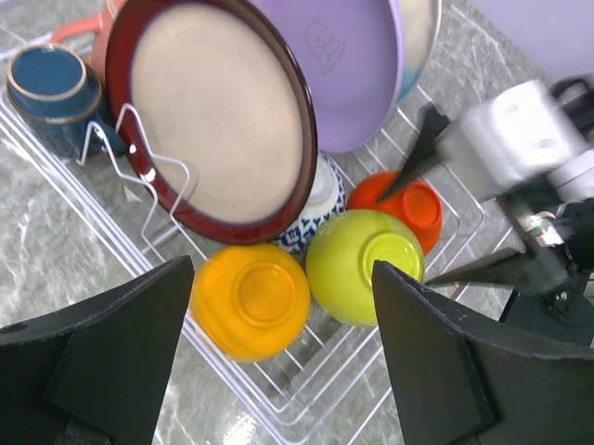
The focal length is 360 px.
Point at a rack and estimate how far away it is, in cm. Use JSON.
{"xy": [325, 388], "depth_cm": 36.4}
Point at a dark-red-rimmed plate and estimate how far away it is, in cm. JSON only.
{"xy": [211, 78], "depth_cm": 26.3}
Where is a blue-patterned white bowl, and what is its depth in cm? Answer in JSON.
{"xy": [327, 201], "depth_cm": 34.3}
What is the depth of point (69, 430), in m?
0.075
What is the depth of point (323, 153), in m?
0.369
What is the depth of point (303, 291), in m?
0.313
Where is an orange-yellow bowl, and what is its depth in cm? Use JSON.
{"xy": [251, 300], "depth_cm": 28.8}
